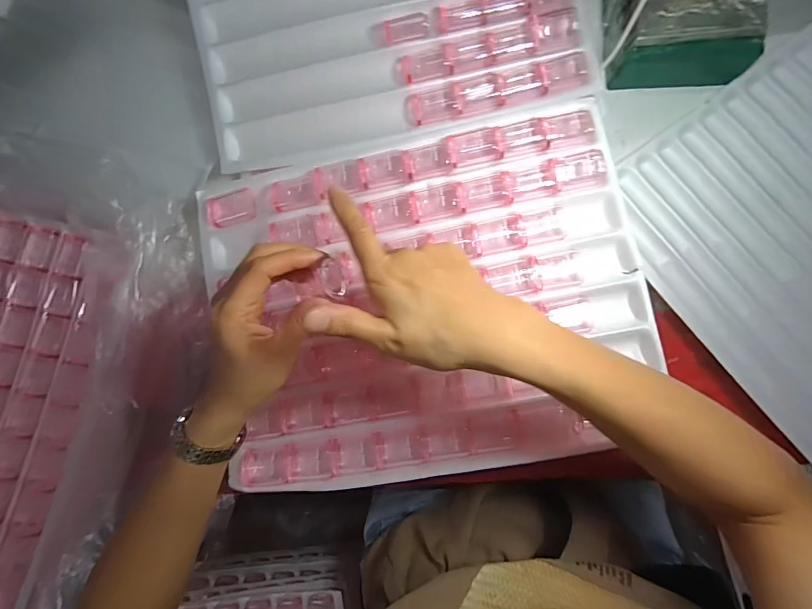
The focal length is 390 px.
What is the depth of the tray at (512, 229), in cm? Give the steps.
Endpoints: (206, 293), (628, 222)
Physical span ≈ 39.1 cm
Apparent span = √((628 − 206)² + (293 − 222)²) = 428 px
Distance = focal length × physical span / apparent span = 390 × 39.1 / 428 = 35.6 cm
